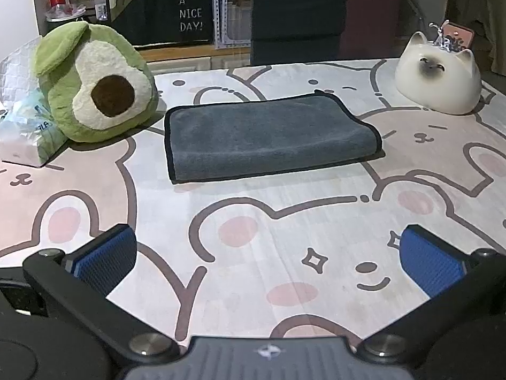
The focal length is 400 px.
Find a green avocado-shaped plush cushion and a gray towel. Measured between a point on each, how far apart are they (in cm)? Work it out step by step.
Green avocado-shaped plush cushion: pixel (93, 90), depth ~ 53.1 cm
Gray towel: pixel (269, 136), depth ~ 57.7 cm
Offset in the image plane ~ 26.0 cm
Depth offset = 57.7 - 53.1 = 4.6 cm
Straight-line distance = sqrt(offset in the image plane**2 + depth offset**2) = sqrt(26.0**2 + 4.6**2) = 26.4 cm
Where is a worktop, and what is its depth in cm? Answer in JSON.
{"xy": [248, 242], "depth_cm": 41.8}
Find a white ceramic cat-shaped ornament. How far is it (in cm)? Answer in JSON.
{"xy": [438, 79], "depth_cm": 65.4}
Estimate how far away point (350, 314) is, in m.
0.341
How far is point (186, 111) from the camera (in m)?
0.633
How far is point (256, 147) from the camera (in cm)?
54.7
